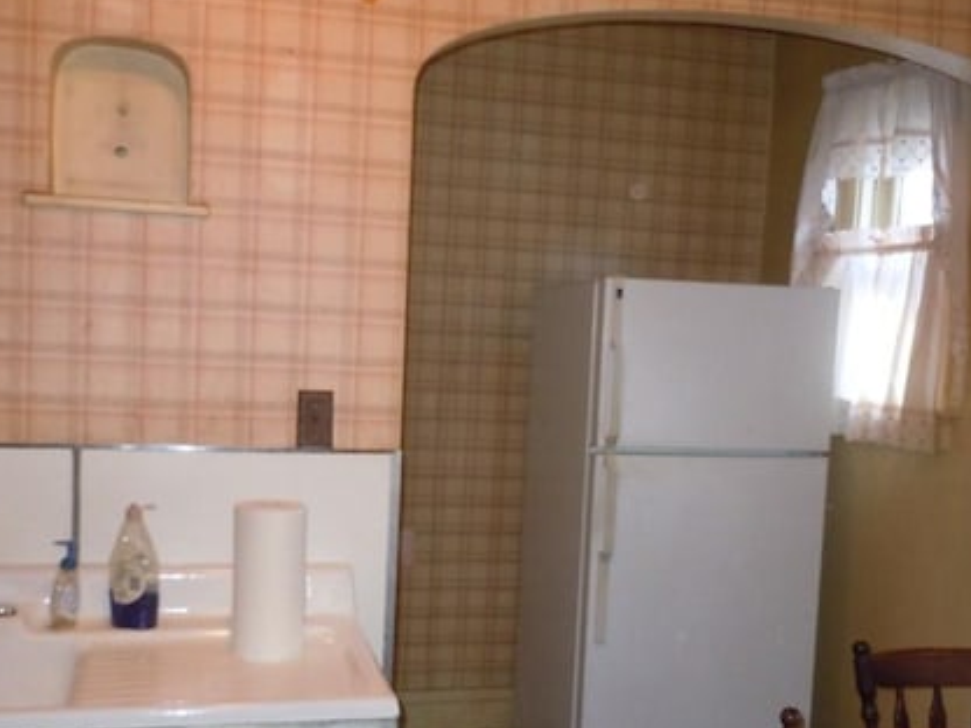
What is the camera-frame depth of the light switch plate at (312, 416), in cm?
251.4
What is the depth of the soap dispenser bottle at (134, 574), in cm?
231.4
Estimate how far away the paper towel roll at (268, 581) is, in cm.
220.9
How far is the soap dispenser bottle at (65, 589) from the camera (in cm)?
232.0
